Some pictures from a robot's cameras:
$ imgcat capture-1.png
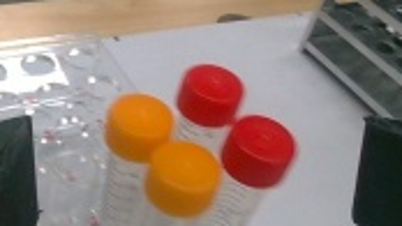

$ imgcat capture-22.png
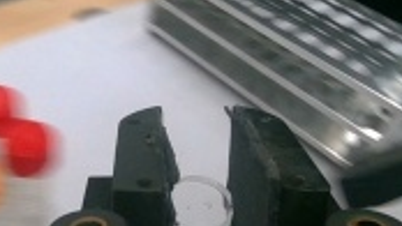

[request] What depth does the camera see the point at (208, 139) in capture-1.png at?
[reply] The point at (208, 139) in capture-1.png sits about 16.7 centimetres away.
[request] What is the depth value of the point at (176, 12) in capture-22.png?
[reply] 44.5 centimetres from the camera.
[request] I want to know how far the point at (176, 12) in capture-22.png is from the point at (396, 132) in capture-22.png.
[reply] Roughly 20.7 centimetres in a straight line.
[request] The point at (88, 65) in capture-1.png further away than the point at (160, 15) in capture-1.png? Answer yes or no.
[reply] no
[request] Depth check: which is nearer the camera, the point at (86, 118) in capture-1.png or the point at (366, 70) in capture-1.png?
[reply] Closer: the point at (86, 118) in capture-1.png
